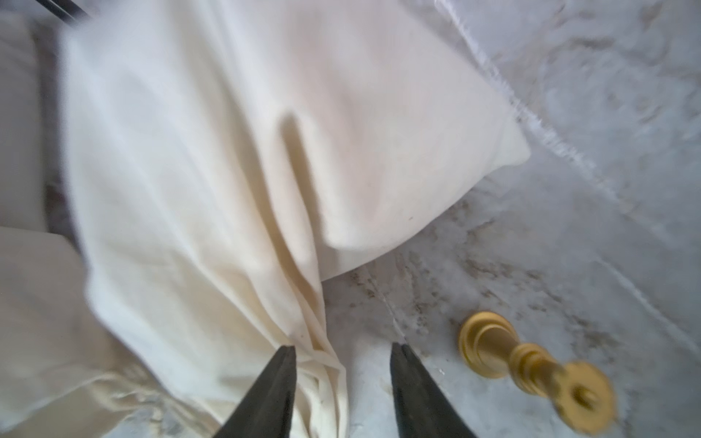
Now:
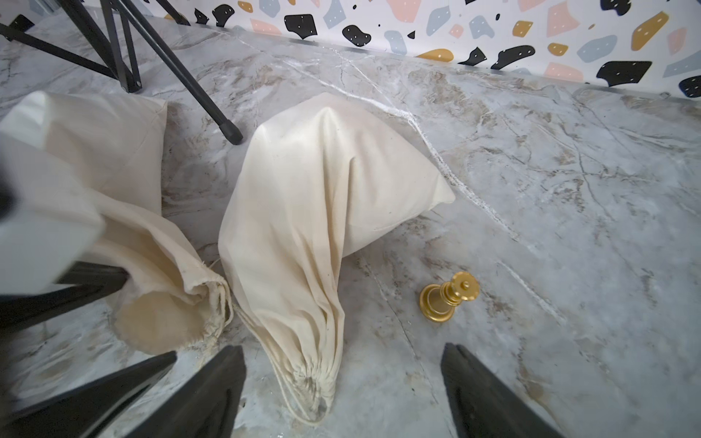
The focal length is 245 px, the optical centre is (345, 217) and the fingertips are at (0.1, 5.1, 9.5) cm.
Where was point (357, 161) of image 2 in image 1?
[306, 123]
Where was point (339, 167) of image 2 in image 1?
[258, 141]
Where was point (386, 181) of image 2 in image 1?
[400, 154]
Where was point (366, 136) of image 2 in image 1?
[341, 38]
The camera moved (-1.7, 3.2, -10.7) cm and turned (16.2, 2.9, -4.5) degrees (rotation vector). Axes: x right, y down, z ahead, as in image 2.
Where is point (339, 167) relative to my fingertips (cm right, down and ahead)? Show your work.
Match in image 1: (258, 141)
Lens distortion: small
Without the rotation = (258, 141) rotated by (-16.2, -2.9, 4.5) degrees = (252, 205)
Shift in x = 252 - 339 = -87 px
Pixels from centre = 252 - 345 = -93 px
Depth = (focal length * move right - pixels from centre * move ahead) / shift = (245 * (-1.7) - (-93) * (-10.7)) / (-87) = (-416.5 - 995.1) / (-87) = -1411.6 / (-87) = 16.2 cm
Right of the camera ≈ -0.4 cm
Down from the camera ≈ -3.1 cm
Offset = (right, down, depth) - fingertips = (-0.4, -3.1, 16.2) - (0.1, 5.1, 9.5) = (-0.5, -8.2, 6.7) cm
Between the fingers? no
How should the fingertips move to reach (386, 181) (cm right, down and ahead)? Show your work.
Match in image 1: (400, 154)
Lens distortion: small
Without the rotation = (400, 154) rotated by (-16.2, -2.9, 4.5) degrees = (388, 229)
Shift in y = 229 - 181 = 48 px
Pixels from centre = 229 - 217 = 12 px
Depth = (focal length * move down - pixels from centre * move ahead) / shift = (245 * 3.2 - 12 * (-10.7)) / 48 = (784 - (-128.4)) / 48 = 912.4 / 48 = 19.0 cm
Right of the camera ≈ 3.2 cm
Down from the camera ≈ -2.6 cm
Offset = (right, down, depth) - fingertips = (3.2, -2.6, 19.0) - (0.1, 5.1, 9.5) = (3.1, -7.7, 9.5) cm
Between the fingers? no
